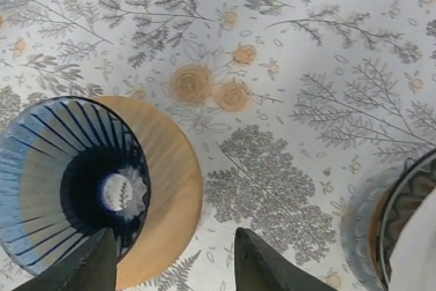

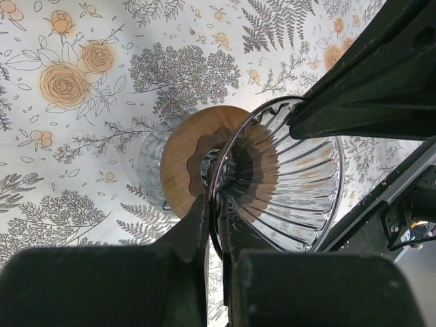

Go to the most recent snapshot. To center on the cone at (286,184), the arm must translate right.
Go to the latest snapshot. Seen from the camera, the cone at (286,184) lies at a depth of 19.6 cm.
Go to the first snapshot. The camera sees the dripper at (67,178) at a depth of 28.5 cm.
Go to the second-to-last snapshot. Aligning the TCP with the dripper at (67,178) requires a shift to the left.
